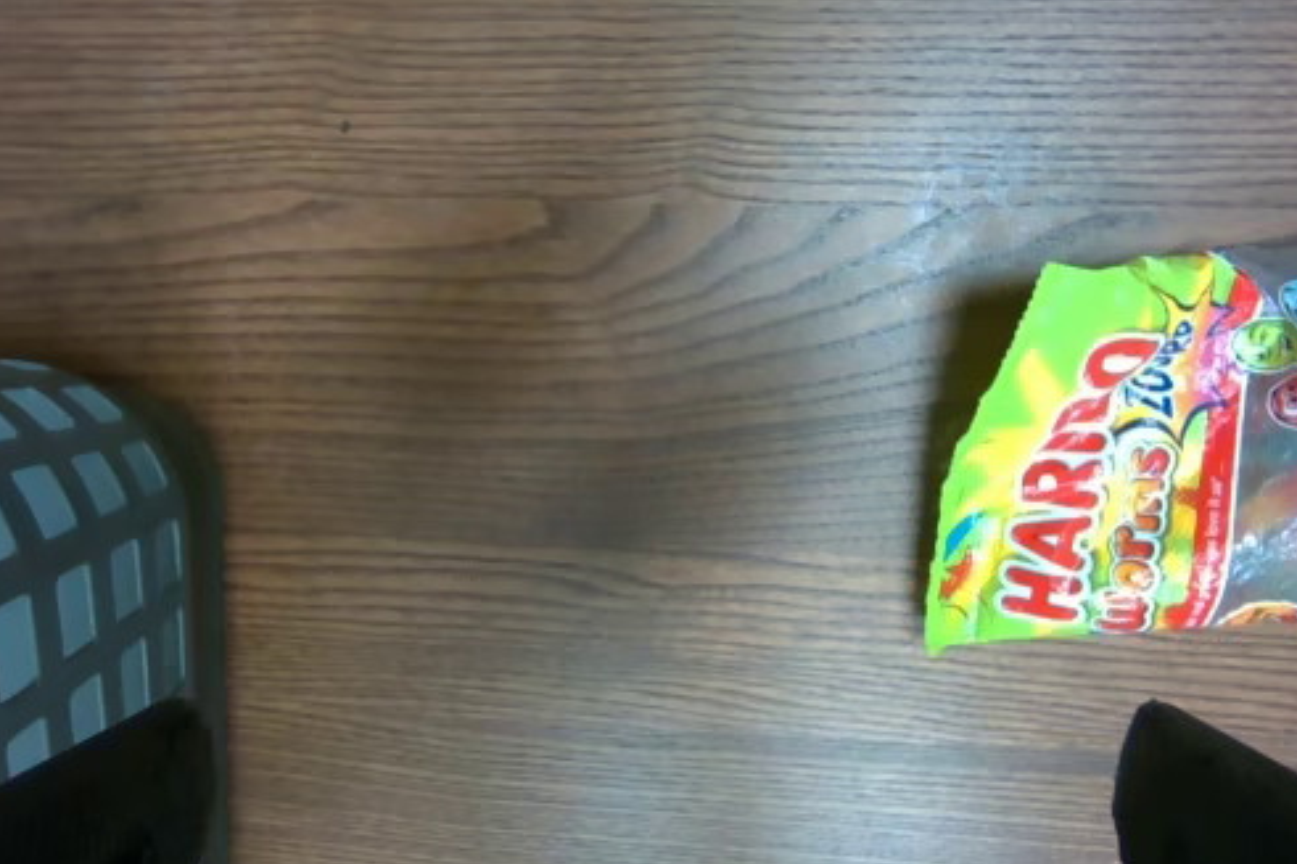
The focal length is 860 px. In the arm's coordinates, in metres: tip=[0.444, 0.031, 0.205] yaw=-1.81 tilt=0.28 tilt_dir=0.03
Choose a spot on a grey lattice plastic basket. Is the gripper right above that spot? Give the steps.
Grey lattice plastic basket: pixel (6, 585)
Going straight down, the gripper lands at: (694, 433)
Error right in the picture ≈ -0.157 m
Error up in the picture ≈ -0.020 m
Picture right, in the arm's axes = (cos(yaw), sin(yaw)) = (cos(-1.81), sin(-1.81)) = (-0.237, -0.972)
Picture up, in the arm's axes = (-sin(yaw), cos(yaw)) = (0.972, -0.237)
Move = error right · picture right + error up · picture up = -0.157 · (-0.237, -0.972) + (-0.020) · (0.972, -0.237) = (0.018, 0.157) m
Goal = tip + move = (0.444, 0.031) + (0.018, 0.157) = (0.462, 0.188) m
Length of the move = √(0.018² + 0.157²) = 0.158 m
Lined up (within 0.02 m)? 0.158 ≥ 0.02, so no
